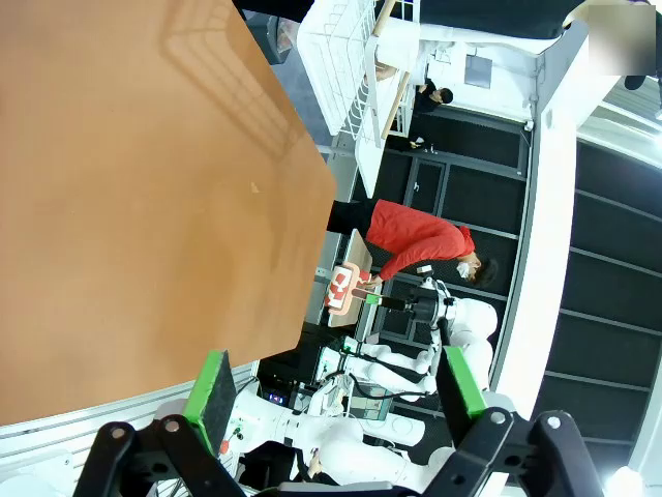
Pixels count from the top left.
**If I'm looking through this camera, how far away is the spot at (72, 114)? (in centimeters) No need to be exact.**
27 cm

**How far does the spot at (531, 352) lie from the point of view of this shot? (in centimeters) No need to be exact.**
312 cm

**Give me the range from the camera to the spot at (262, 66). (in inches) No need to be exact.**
24 in

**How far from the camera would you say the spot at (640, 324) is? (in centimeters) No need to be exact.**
302 cm

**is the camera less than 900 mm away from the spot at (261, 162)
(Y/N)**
Y

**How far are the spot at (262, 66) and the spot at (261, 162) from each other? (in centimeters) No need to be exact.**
18 cm

